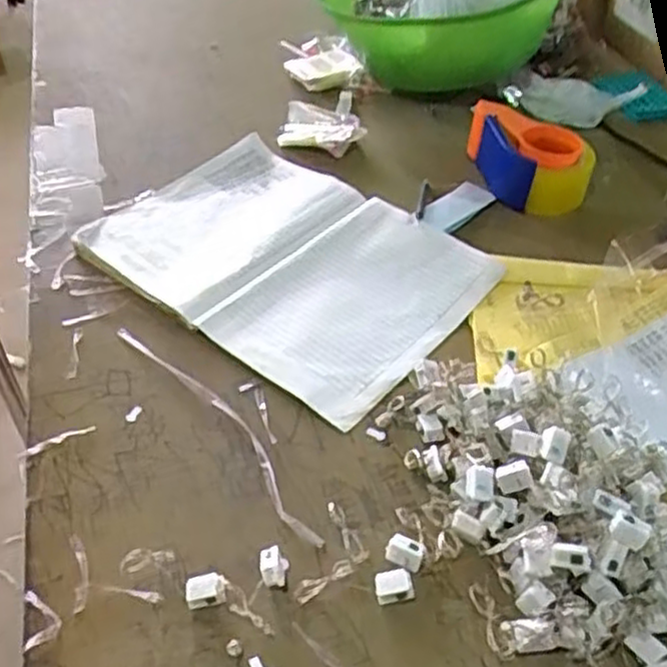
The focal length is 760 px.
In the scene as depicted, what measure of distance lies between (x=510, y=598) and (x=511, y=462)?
0.11 meters

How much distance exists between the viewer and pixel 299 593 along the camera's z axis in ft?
1.86

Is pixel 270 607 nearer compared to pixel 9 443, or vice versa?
pixel 270 607

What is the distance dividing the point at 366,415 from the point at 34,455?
29.2 centimetres

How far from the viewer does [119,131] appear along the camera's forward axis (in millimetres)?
1079

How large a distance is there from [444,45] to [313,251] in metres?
0.37

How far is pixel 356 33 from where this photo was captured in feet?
3.60

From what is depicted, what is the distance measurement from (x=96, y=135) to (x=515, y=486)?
0.77 metres

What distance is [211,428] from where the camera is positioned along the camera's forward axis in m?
0.69

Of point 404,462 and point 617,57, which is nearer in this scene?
point 404,462

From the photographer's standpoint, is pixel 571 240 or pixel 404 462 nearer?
pixel 404 462

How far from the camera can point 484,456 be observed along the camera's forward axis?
611 mm

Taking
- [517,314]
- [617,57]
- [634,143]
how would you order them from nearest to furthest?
[517,314] < [634,143] < [617,57]

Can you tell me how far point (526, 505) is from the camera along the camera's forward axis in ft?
2.01

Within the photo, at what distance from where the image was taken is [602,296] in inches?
30.90

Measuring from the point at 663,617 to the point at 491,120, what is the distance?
63.8 centimetres

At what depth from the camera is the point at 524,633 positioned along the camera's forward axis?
54.3cm

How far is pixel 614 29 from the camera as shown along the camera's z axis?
124.4 centimetres

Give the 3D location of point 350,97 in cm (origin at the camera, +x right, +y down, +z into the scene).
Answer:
(2.5, -35.8, 114.2)

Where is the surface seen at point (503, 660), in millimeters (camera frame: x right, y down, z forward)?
(121, 233, 540)

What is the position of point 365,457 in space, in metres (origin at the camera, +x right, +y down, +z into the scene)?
(0.028, 0.109, 0.667)

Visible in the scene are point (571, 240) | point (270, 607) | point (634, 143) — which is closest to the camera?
point (270, 607)

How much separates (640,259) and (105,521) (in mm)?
594
